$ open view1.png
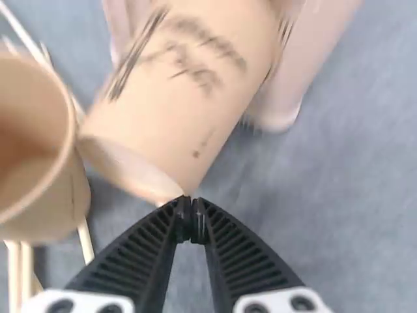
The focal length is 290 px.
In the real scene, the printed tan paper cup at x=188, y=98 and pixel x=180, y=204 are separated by 1.8in, point to point.
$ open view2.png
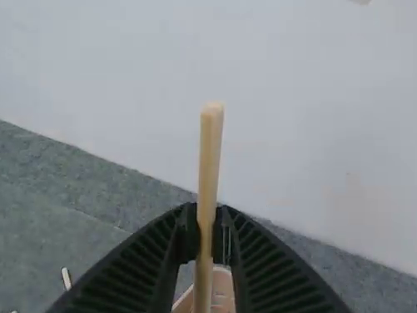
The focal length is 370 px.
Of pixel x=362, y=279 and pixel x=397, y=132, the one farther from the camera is pixel x=362, y=279.
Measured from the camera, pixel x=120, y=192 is 21.6in away.
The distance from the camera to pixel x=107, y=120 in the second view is 22.5in.
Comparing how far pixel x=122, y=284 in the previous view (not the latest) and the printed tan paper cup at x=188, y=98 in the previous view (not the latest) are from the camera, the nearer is pixel x=122, y=284 in the previous view (not the latest).
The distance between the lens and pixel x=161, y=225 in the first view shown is 4.3in.
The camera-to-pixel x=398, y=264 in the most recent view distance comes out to 21.8in.
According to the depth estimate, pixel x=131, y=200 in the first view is 7.8in from the camera.
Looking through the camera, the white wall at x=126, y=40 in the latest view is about 18.8in away.
